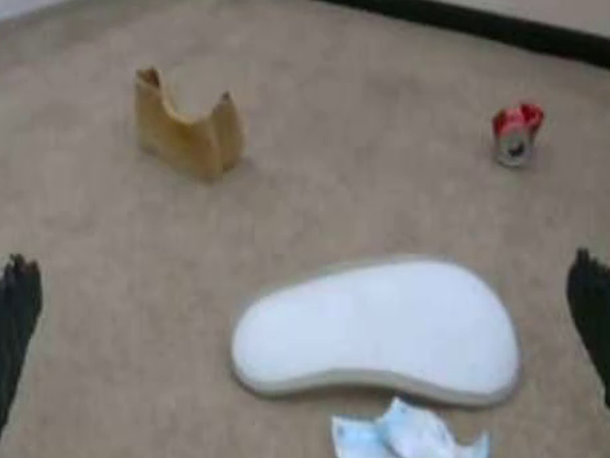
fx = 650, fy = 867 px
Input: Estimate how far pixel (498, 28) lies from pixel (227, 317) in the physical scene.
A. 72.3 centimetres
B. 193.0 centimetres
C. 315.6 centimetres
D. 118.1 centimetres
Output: D
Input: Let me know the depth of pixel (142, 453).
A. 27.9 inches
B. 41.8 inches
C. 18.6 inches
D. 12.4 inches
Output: C
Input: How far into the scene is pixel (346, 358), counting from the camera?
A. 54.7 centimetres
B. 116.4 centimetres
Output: A
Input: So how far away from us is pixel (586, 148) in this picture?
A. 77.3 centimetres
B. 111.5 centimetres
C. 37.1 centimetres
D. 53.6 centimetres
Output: B
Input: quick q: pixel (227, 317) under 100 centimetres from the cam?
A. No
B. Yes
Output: B
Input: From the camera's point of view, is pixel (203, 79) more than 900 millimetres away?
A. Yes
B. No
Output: A
